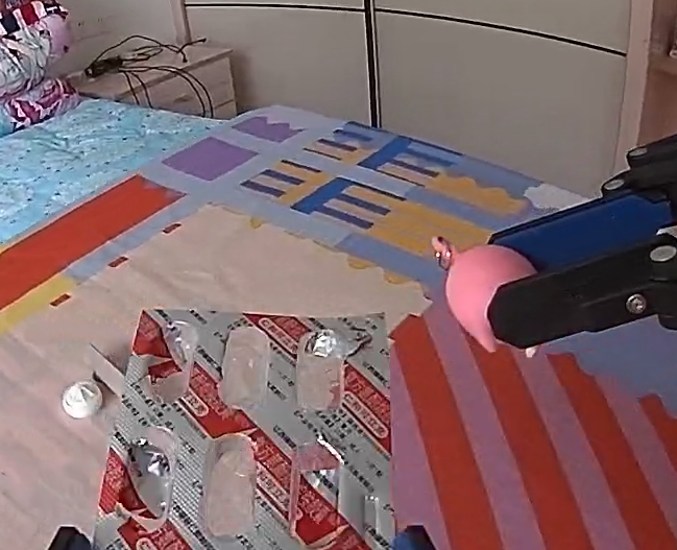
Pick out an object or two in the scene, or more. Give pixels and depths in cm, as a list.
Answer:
- used foil blister pack [256,494]: 11.8 cm

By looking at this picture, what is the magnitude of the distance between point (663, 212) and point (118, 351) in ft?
0.95

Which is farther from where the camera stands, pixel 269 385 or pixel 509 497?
pixel 509 497

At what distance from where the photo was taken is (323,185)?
1.650ft

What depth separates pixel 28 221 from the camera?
1048 millimetres

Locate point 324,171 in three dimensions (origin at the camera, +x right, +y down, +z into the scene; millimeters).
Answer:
(-10, -85, 523)

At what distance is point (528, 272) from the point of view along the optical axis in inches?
6.96

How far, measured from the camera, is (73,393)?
0.31m

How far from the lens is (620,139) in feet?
5.42

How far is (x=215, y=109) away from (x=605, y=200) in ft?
6.72

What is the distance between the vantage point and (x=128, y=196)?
495mm

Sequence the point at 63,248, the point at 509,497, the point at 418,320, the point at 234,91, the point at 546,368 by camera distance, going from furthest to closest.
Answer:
the point at 234,91, the point at 63,248, the point at 418,320, the point at 546,368, the point at 509,497

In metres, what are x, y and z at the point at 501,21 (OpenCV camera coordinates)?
(0.485, -0.742, 1.722)

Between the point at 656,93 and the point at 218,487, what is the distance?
191.3 centimetres

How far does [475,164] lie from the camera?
54.0 centimetres

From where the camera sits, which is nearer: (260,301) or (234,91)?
(260,301)

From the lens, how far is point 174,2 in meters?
2.31
